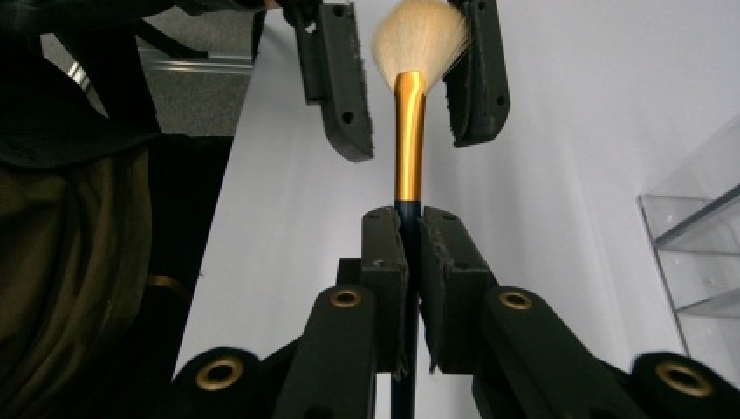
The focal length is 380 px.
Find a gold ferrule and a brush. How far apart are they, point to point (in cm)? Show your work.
Gold ferrule: pixel (409, 81), depth ≈ 8.7 cm
Brush: pixel (419, 42), depth ≈ 8.7 cm
Gap across the image ≈ 0.9 cm
Depth gap = 8.7 − 8.7 = 0.0 cm
Total distance = √(gap across the image² + depth gap²) = √(0.9² + 0.0²) = 0.9 cm
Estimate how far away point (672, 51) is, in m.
0.344
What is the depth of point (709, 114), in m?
0.308
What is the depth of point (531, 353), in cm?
5.3
